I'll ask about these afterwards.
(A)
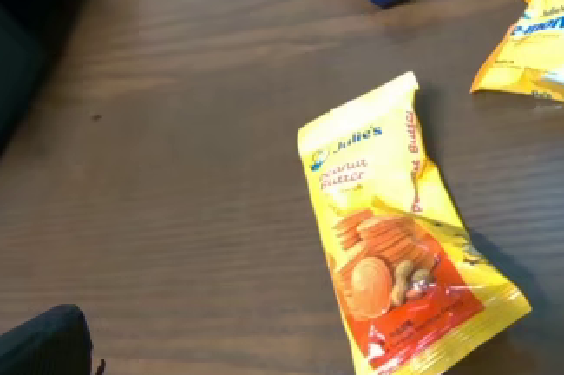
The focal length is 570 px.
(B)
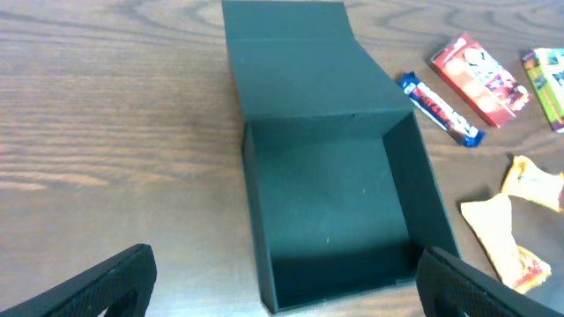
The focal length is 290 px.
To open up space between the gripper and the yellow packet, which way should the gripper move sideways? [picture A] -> left
